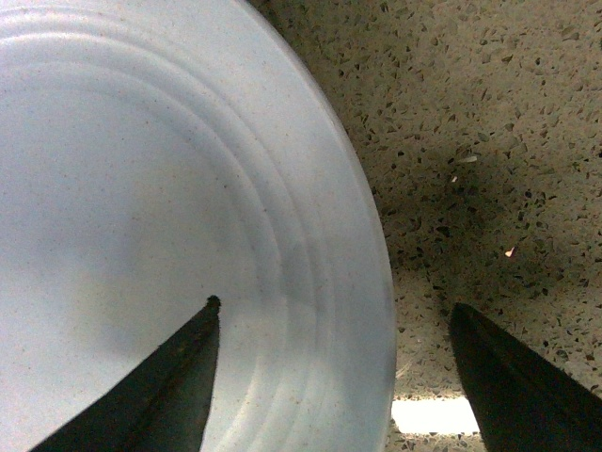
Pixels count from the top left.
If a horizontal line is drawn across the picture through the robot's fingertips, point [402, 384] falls below it.
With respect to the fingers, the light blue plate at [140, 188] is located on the left.
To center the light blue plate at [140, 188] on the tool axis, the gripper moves 5.9 centimetres to the left and 2.2 centimetres up.
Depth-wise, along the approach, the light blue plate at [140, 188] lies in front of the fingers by 3.4 centimetres.
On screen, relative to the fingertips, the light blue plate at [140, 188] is higher.
